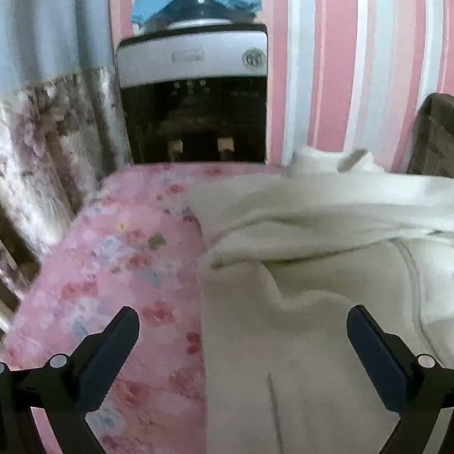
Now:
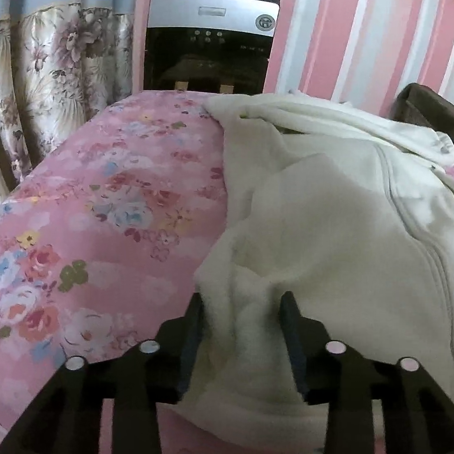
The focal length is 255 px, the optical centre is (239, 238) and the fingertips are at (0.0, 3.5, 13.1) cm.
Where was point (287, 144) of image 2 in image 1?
[281, 289]
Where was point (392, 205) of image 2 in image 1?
[423, 341]
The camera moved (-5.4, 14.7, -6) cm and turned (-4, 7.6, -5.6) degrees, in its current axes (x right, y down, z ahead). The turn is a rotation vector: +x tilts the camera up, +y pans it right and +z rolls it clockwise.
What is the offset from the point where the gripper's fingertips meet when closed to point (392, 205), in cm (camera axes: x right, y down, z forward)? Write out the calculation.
In image 1: (423, 341)
Lens distortion: too large to triangulate
Depth ≈ 27.3 cm
Right of the camera ≈ 18.9 cm
Down from the camera ≈ -4.1 cm
From the fingertips = (right, down, depth) - fingertips = (18.9, -4.1, 27.3) - (0.0, 3.5, 13.1) = (18.9, -7.6, 14.2) cm
Between the fingers? no
